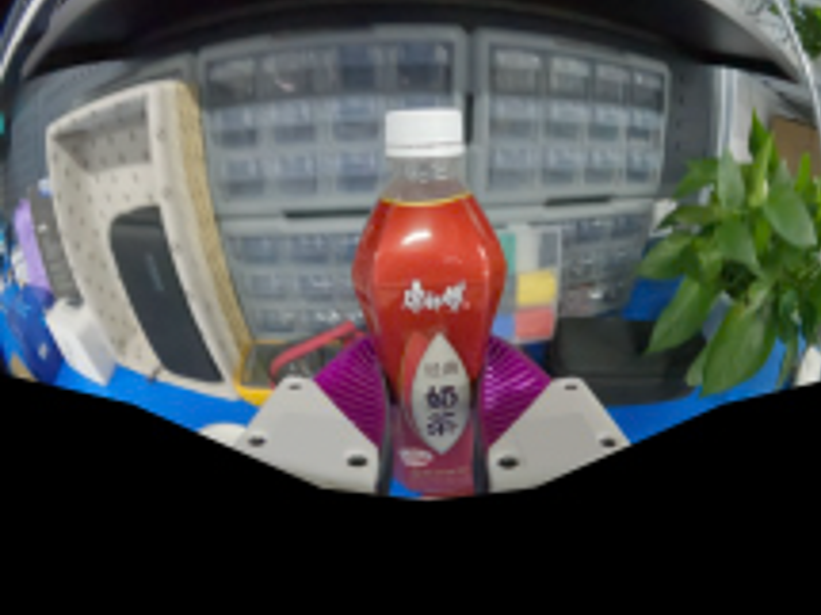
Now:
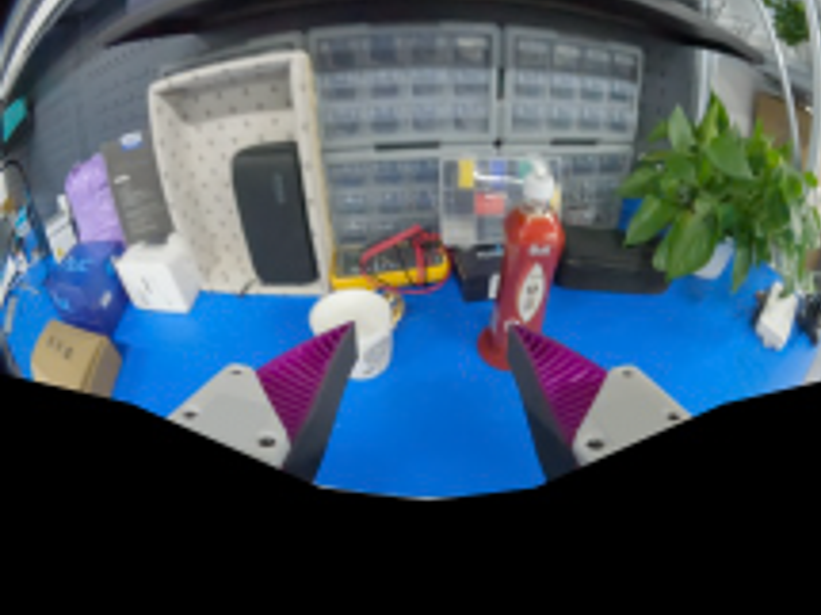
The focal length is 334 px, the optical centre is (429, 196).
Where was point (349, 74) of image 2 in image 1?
[246, 109]
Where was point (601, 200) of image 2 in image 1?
[611, 273]
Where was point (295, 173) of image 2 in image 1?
[166, 255]
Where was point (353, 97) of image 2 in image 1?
[252, 143]
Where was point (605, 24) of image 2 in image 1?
[612, 39]
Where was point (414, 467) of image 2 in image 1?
out of view
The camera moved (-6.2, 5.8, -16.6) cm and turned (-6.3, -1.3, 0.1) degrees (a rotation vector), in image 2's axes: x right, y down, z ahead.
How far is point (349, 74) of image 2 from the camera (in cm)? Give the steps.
Same point in image 1: (246, 109)
Lens distortion: too large to triangulate
Estimated depth ~ 44.8 cm
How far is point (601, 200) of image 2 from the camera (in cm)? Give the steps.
Same point in image 1: (611, 273)
Lens distortion: too large to triangulate
Estimated depth ~ 59.5 cm
